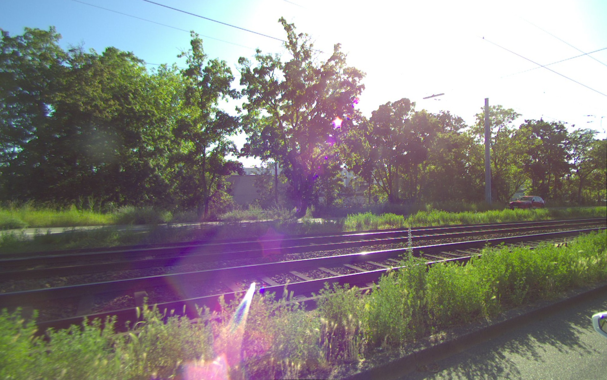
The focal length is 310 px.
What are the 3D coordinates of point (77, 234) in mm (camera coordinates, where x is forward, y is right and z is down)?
(8361, -6130, 1096)

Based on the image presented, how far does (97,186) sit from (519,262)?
23.4 metres

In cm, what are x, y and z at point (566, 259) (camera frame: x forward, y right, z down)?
(519, 434, 108)

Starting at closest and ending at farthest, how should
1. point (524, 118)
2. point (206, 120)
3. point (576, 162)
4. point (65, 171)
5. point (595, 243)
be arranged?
point (595, 243) < point (206, 120) < point (65, 171) < point (576, 162) < point (524, 118)

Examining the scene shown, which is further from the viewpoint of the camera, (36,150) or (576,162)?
(576,162)

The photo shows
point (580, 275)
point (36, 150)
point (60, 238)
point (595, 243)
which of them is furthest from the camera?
point (36, 150)

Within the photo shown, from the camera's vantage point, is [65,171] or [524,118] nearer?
[65,171]

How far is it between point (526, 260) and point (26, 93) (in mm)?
27098

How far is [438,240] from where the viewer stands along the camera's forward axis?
9.57 meters

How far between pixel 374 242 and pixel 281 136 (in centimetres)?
993

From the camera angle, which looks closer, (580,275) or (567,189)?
(580,275)

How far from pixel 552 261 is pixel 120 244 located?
9.33 meters

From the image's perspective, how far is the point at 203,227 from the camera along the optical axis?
384 inches

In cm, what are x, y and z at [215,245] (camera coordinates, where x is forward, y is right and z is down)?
(858, -249, 141)

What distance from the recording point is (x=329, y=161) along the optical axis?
20821mm

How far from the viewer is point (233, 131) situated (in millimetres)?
17196

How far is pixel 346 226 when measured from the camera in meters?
12.3

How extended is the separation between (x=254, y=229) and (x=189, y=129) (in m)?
7.86

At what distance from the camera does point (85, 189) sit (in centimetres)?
2007

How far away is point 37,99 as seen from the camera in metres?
21.3

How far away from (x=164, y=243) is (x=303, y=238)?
4110 millimetres

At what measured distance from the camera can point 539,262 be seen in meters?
4.80

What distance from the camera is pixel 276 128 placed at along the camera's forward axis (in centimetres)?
1764
